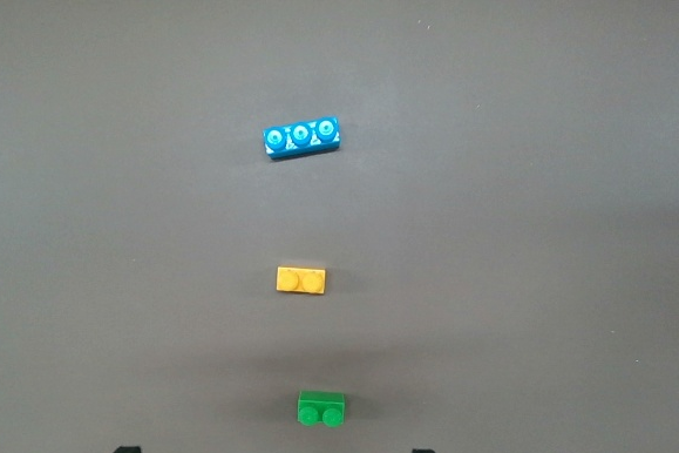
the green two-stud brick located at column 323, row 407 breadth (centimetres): 4.1
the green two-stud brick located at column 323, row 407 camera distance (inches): 24.3
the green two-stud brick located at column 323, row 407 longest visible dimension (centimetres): 6.2
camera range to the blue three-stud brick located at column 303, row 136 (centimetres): 56.5
